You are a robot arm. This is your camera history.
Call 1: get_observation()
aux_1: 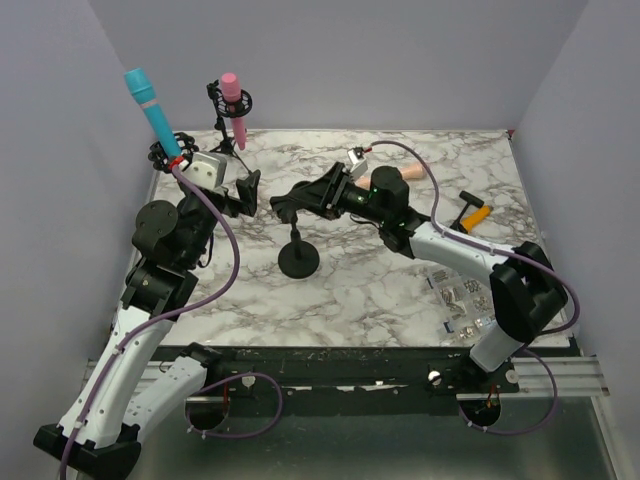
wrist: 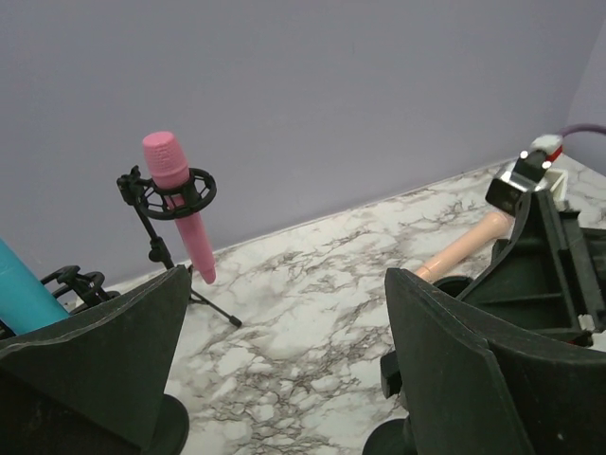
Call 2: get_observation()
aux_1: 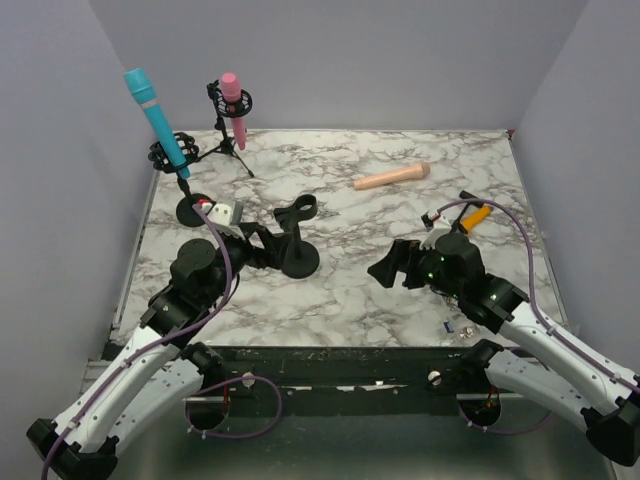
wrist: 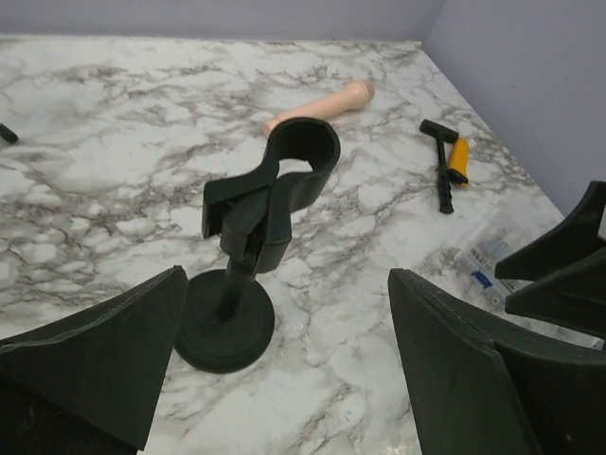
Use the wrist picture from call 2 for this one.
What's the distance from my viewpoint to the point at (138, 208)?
About 0.430 m.

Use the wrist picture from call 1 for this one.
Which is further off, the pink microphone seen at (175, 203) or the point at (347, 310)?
The point at (347, 310).

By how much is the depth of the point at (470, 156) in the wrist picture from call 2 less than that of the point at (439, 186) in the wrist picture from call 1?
0.125 m.

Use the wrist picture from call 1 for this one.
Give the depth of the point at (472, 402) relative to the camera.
About 0.077 m.

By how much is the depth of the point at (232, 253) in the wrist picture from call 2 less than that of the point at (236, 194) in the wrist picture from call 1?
0.492 m.

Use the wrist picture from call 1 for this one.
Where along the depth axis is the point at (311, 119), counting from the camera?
About 0.659 m.

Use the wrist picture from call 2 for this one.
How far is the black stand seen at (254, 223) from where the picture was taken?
About 0.191 m.

